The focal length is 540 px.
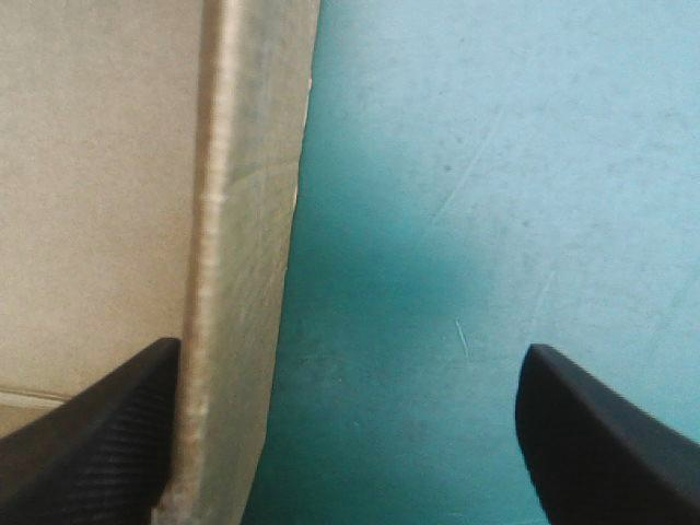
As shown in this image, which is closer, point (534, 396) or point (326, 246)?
point (534, 396)

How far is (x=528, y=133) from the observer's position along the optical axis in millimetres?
172

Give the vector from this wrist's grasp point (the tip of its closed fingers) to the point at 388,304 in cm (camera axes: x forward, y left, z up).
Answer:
(5.9, -1.2, 0.9)

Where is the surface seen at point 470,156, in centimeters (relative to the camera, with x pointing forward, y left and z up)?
(17.4, -3.9, 2.6)

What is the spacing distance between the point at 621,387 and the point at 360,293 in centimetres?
9.4

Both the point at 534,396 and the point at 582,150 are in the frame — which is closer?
the point at 534,396

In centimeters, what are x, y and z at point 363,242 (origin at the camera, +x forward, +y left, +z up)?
(17.8, -0.5, -0.2)

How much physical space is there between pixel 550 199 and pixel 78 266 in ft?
0.512

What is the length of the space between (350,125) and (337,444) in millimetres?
109

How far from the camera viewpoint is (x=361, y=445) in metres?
0.189

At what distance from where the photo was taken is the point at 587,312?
0.180 metres

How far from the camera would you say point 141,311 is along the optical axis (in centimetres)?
18.1

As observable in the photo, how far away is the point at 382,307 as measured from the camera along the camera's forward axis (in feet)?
0.595

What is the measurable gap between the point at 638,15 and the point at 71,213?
0.189 metres

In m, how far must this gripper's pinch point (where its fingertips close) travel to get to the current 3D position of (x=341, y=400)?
0.069

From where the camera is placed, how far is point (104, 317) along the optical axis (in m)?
0.182

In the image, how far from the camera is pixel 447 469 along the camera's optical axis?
189 millimetres

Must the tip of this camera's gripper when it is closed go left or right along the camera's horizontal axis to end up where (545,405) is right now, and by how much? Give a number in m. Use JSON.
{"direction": "right", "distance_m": 0.037}

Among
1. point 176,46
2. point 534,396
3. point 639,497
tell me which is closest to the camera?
point 639,497

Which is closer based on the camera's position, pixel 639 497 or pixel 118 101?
pixel 639 497

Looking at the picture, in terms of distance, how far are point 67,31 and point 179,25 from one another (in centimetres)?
3.5

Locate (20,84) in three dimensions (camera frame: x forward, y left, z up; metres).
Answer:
(0.171, 0.103, 0.048)

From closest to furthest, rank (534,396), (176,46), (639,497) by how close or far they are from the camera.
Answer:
(639,497) < (534,396) < (176,46)

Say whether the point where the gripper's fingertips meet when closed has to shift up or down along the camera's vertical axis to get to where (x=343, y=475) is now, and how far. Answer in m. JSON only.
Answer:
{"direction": "down", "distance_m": 0.051}

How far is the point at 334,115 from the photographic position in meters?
0.173

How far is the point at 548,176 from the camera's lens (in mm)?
174

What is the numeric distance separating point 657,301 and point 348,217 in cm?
10.6
